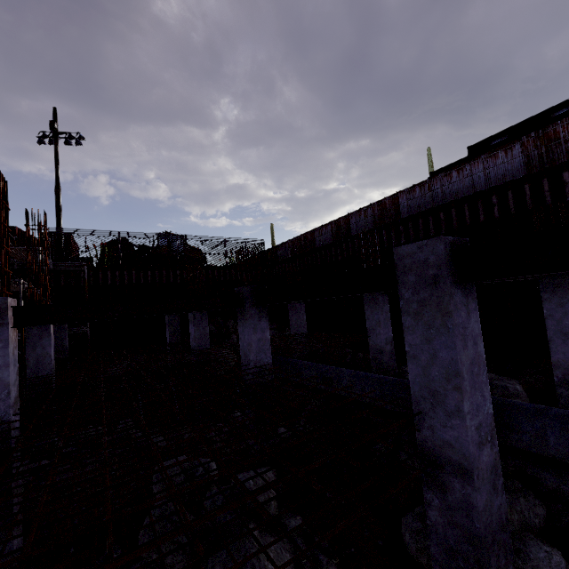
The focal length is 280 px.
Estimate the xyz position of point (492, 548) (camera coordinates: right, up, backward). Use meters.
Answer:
(2.13, -2.71, -2.92)

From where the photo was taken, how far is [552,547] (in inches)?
168

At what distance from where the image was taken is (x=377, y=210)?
60.1ft

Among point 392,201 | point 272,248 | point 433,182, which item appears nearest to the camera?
point 433,182

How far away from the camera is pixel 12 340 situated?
16.2 feet

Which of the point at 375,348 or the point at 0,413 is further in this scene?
the point at 375,348

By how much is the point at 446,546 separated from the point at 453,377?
1.92 metres

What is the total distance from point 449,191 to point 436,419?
14669 millimetres

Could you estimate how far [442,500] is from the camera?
318cm

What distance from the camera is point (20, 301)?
9633 mm

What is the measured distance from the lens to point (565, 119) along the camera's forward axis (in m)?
10.9

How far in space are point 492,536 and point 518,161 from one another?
1447 centimetres

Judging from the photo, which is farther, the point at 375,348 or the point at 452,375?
the point at 375,348

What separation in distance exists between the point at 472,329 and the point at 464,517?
1970 millimetres

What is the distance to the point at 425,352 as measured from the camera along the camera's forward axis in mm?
3273

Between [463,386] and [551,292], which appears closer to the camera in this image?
[463,386]

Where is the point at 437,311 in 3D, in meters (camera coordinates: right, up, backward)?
(1.69, -0.30, -3.13)

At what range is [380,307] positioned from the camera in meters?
9.99

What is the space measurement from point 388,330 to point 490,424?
7000 mm

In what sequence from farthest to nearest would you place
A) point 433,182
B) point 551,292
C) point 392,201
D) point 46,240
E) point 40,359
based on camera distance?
point 392,201, point 433,182, point 46,240, point 40,359, point 551,292

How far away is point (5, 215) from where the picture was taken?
205 inches

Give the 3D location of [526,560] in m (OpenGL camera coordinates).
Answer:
(3.54, -4.04, -4.16)

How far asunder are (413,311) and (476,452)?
1560mm
